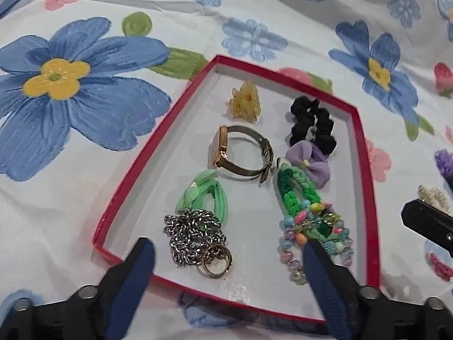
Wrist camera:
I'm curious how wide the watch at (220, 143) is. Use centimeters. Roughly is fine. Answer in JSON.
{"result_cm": 6}
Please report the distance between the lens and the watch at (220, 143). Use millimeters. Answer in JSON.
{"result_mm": 218}
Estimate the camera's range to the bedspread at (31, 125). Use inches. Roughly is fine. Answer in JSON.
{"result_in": 7}
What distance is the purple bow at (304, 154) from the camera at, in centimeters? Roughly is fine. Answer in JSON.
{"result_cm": 24}
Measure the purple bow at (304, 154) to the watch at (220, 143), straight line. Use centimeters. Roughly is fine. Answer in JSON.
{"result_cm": 9}
